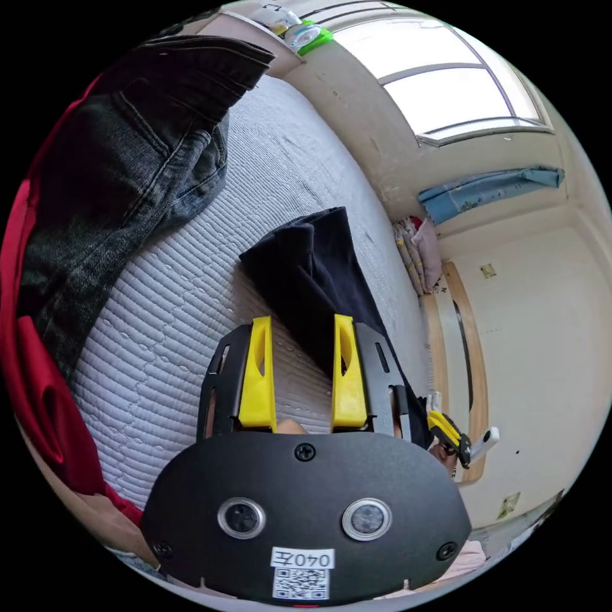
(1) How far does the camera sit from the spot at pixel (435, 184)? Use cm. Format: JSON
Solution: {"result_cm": 123.0}
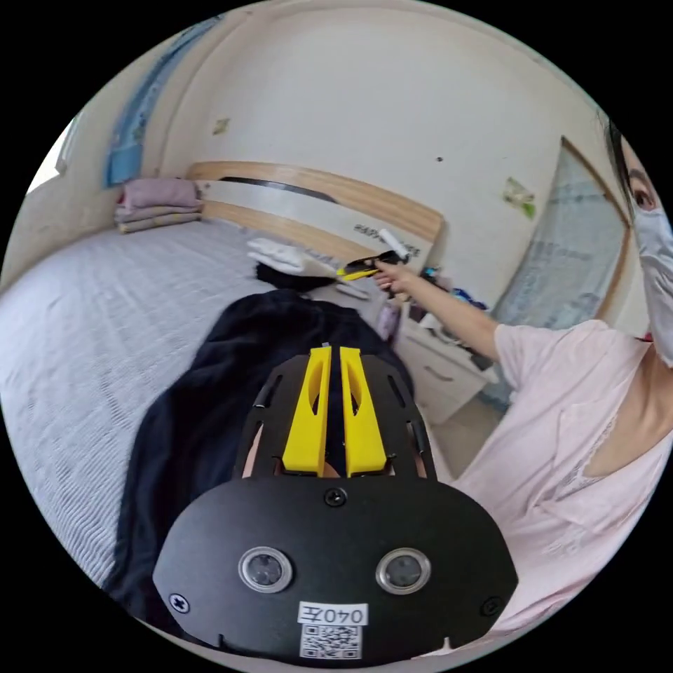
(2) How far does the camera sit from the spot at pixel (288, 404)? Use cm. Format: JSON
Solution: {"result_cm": 8.1}
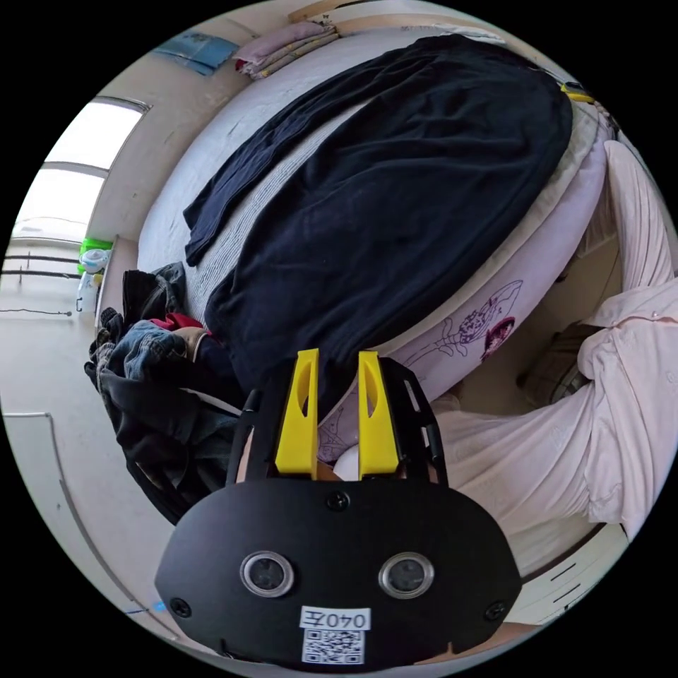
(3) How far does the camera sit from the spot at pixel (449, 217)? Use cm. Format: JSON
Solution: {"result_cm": 17.0}
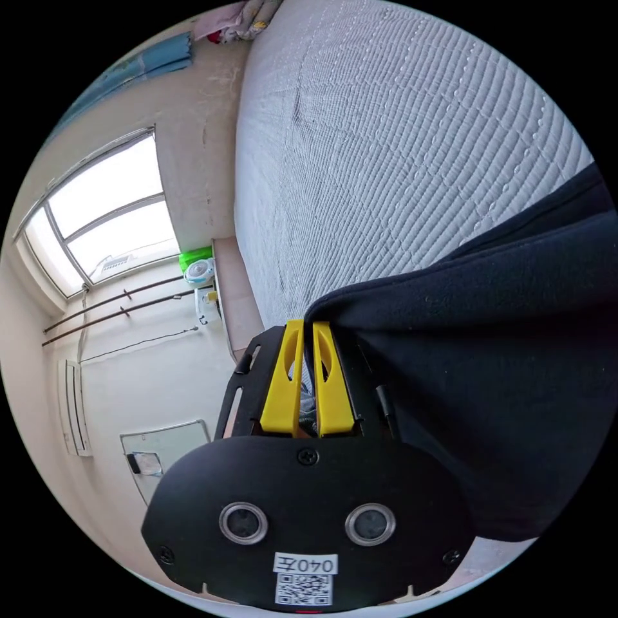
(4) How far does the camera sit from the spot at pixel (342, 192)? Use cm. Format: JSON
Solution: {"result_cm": 21.8}
